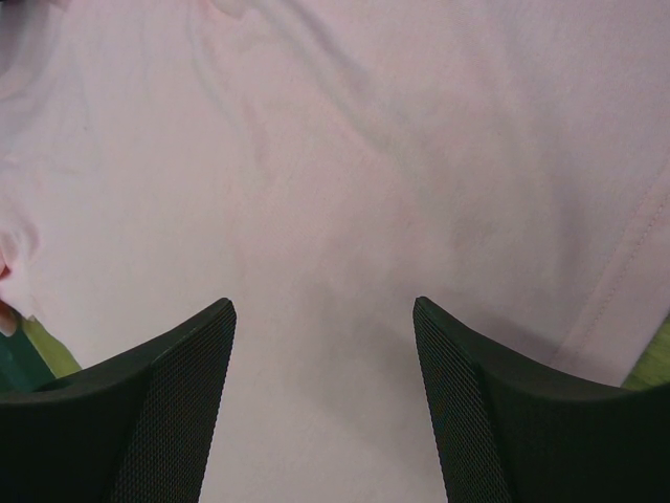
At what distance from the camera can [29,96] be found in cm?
37.9

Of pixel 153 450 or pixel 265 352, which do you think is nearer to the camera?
pixel 153 450

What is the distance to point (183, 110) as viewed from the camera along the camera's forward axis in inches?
10.49

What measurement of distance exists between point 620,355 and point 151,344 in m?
0.157

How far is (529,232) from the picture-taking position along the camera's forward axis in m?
0.163

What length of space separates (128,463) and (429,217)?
0.145 meters

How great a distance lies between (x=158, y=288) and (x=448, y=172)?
0.712 ft

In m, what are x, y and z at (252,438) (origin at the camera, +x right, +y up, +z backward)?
(-0.051, -0.112, -0.251)

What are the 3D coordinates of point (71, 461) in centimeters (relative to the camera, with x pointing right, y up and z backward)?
(-4.0, -3.1, -6.2)

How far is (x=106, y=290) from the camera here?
33.0 cm

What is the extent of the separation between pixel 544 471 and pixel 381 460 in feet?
0.528

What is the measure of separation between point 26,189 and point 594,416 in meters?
0.486

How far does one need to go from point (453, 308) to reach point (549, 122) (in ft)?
0.274

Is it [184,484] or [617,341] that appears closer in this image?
[184,484]

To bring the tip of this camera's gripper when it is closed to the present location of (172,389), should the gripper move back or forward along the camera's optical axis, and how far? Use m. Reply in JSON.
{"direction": "back", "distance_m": 0.053}

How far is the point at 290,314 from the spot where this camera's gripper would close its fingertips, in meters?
0.084

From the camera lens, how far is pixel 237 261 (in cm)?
24.9

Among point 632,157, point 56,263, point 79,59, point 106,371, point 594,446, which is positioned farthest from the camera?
point 56,263

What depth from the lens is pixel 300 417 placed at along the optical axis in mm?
230

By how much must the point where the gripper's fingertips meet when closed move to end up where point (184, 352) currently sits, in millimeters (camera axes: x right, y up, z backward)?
(-33, -6, 45)

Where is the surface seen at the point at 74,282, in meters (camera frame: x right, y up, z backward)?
(-0.228, -0.024, -0.356)

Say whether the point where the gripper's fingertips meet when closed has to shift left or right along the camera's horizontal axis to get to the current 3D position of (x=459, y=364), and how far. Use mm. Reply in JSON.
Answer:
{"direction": "right", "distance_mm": 34}

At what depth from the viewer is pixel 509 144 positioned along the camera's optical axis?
0.540 feet

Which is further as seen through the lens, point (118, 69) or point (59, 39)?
point (59, 39)

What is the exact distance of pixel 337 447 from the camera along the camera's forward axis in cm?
21.8

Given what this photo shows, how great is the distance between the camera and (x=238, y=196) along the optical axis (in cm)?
24.6

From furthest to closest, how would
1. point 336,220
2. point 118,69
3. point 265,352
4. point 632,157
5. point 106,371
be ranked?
point 118,69 → point 265,352 → point 336,220 → point 632,157 → point 106,371
